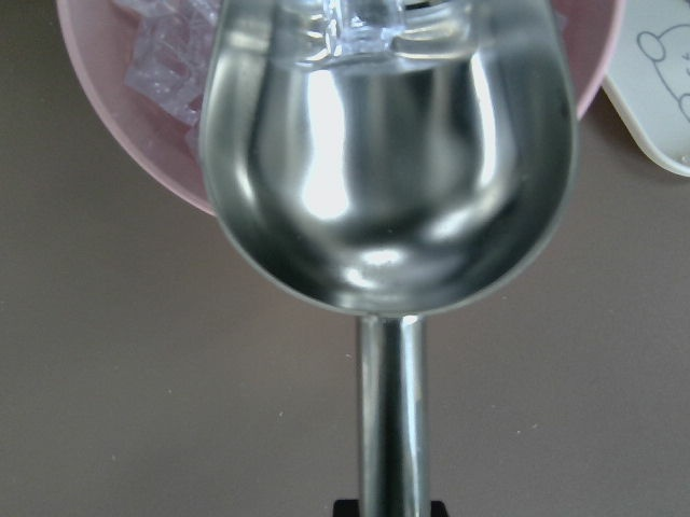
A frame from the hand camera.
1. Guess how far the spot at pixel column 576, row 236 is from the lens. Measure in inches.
10.1
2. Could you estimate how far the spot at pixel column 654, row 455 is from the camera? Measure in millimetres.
237
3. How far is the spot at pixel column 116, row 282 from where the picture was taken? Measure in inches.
10.1
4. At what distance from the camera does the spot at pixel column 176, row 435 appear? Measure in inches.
9.6
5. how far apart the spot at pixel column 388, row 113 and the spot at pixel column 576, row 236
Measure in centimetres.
16.9
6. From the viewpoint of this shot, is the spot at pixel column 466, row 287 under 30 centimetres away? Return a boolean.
True
